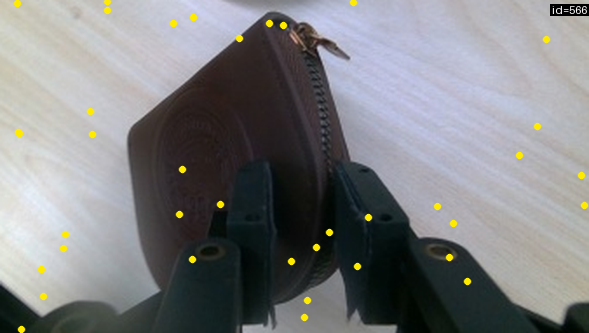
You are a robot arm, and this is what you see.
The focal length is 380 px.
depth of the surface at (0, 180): 8 in
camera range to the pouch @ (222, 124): 5 in
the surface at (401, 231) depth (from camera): 3 in
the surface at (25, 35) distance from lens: 7 in
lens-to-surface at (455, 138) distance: 7 in
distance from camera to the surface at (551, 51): 7 in
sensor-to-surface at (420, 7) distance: 7 in
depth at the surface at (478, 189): 7 in
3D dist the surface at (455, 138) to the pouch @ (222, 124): 4 in
